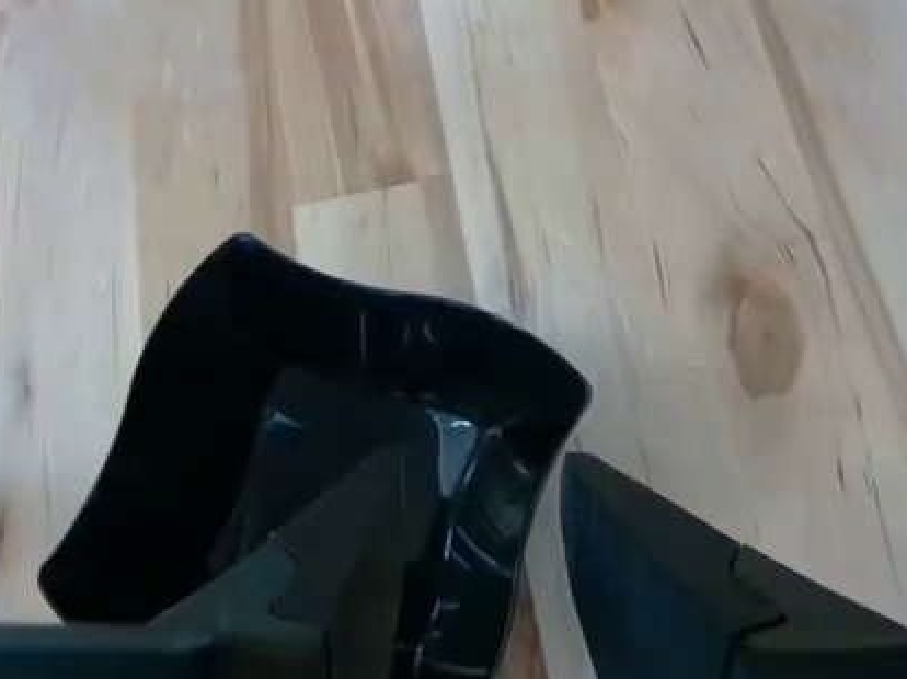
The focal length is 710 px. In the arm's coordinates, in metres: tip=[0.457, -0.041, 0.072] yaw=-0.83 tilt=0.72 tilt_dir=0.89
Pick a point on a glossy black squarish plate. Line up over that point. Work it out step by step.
Glossy black squarish plate: pixel (296, 393)
Where the gripper would land: (505, 525)
Gap right in the picture ≈ -0.047 m
Gap up in the picture ≈ 0.030 m
Picture right, in the arm's axes = (cos(yaw), sin(yaw)) = (cos(-0.83), sin(-0.83)) = (0.675, -0.738)
Picture up, in the arm's axes = (-sin(yaw), cos(yaw)) = (0.738, 0.675)
Move = gap right · picture right + gap up · picture up = -0.047 · (0.675, -0.738) + 0.030 · (0.738, 0.675) = (-0.010, 0.055) m
New position = tip + move = (0.457, -0.041) + (-0.010, 0.055) = (0.447, 0.014) m
Length of the move = √((-0.010)² + 0.055²) = 0.056 m
Lined up to begin with (within 0.02 m)? 0.056 ≥ 0.02, so no
